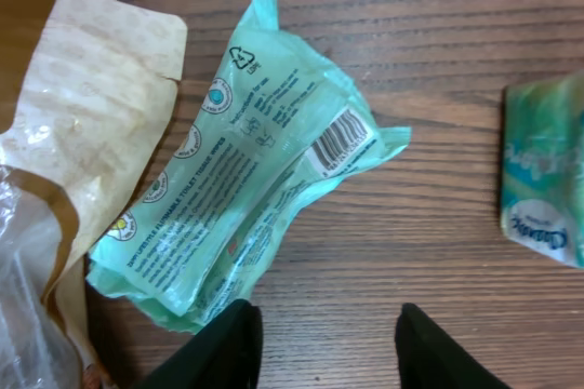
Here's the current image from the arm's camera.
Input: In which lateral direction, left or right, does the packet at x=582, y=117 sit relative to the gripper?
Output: right
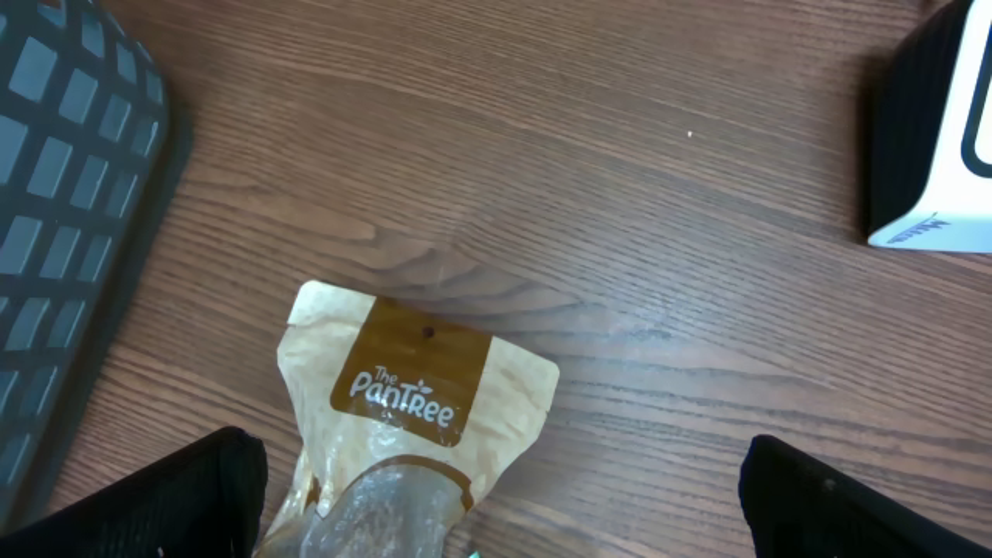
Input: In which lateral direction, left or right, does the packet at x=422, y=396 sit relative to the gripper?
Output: left
